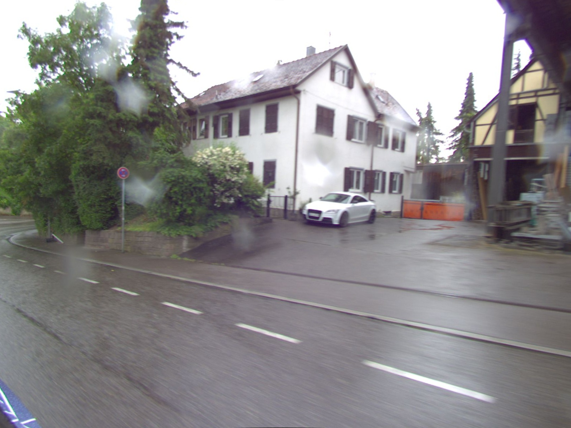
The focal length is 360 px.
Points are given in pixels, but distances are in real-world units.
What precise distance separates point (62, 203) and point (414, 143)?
21.0m

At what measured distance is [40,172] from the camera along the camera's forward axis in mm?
18344

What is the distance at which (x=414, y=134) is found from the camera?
23957 millimetres

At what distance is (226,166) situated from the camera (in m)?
12.3

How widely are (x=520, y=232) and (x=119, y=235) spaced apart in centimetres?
1354

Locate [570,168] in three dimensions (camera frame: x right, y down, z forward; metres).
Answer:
(13.92, -2.14, 17.51)

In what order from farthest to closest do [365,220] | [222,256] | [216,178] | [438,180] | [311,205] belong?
[438,180] → [365,220] → [311,205] → [216,178] → [222,256]

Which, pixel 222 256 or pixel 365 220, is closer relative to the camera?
pixel 222 256

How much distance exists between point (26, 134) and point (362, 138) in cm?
1646

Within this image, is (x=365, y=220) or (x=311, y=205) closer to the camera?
(x=311, y=205)

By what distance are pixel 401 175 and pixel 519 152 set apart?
21.1 feet

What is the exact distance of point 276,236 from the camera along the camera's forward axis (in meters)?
12.0

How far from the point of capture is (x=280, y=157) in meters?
16.5

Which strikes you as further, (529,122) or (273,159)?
(529,122)

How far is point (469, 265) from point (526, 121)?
20459mm

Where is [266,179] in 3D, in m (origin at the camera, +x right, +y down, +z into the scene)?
(-0.95, -1.61, 17.31)

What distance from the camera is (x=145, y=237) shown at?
41.4 feet

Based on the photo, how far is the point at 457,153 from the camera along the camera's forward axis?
3303 cm

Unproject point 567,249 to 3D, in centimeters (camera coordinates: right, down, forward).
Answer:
(718, 89, 914)

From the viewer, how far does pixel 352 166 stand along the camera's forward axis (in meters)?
18.9

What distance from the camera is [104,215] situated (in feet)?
50.0

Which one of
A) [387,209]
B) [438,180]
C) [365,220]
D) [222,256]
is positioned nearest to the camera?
[222,256]

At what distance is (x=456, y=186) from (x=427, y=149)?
29.2 feet
